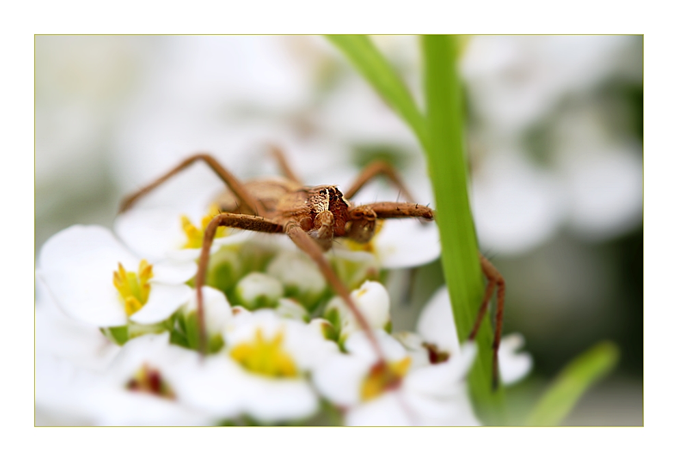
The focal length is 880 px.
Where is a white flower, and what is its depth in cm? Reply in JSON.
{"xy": [124, 386], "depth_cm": 6.6}
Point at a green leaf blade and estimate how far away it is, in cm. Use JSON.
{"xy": [458, 216], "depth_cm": 6.9}
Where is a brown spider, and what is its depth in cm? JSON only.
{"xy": [314, 227], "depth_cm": 8.0}
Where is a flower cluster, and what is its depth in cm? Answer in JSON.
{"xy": [247, 330], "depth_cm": 6.6}
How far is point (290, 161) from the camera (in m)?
0.107
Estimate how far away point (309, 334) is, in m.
0.067
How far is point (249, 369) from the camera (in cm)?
6.6
